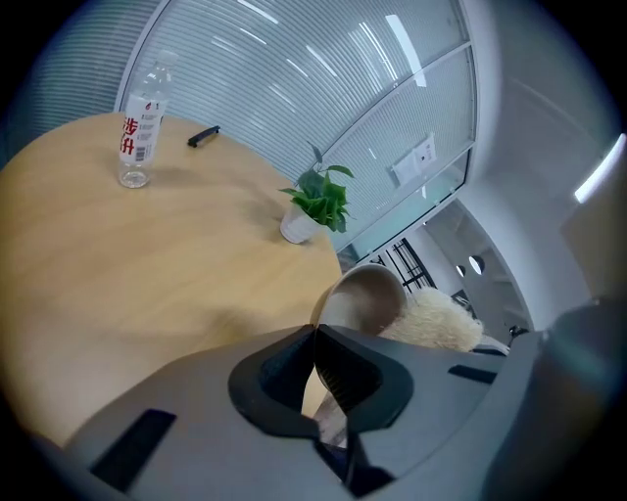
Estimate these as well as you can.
The bowl located at (367, 299) is at a depth of 15 cm.
In this image, the depth of point (310, 201) is roughly 30 cm.
Along the optical axis, point (343, 175) is offset behind point (357, 314) by 85 cm.
Measured from the camera, point (258, 287) is 25 cm away.
